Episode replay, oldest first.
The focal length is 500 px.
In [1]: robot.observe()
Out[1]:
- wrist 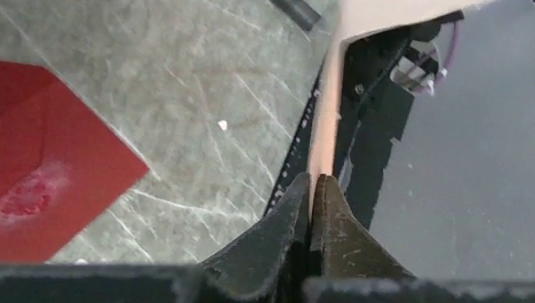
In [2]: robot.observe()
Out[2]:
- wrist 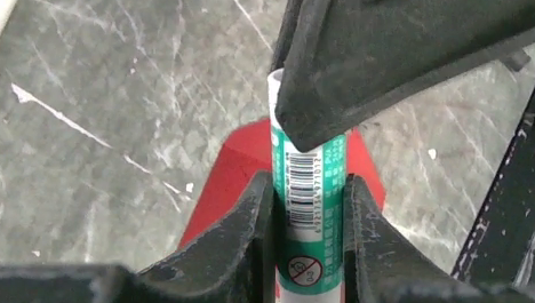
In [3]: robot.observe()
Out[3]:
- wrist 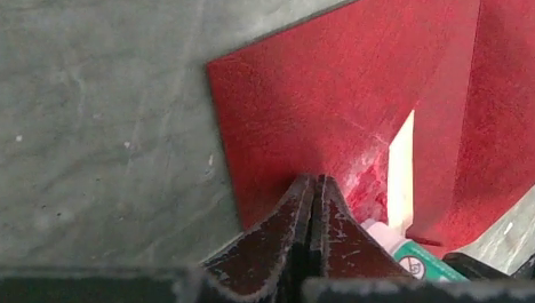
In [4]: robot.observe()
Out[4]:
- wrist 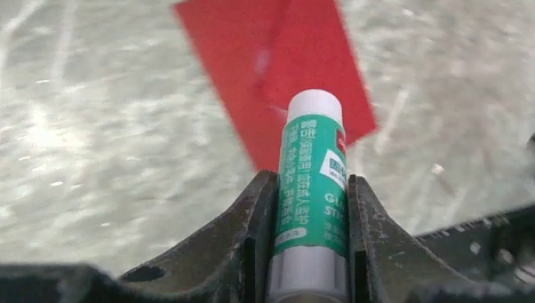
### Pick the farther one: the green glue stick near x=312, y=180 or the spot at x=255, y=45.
the spot at x=255, y=45

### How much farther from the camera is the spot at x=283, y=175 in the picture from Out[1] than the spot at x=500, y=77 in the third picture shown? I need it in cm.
33 centimeters

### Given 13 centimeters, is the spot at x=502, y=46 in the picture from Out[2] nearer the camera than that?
yes

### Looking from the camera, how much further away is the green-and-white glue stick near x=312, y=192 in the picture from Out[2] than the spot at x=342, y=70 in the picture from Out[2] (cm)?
2 centimeters

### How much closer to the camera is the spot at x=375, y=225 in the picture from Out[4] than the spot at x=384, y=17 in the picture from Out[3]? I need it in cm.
4 centimeters

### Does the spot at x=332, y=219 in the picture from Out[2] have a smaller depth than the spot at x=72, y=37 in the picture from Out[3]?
no

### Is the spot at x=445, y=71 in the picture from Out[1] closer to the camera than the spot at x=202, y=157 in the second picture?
no

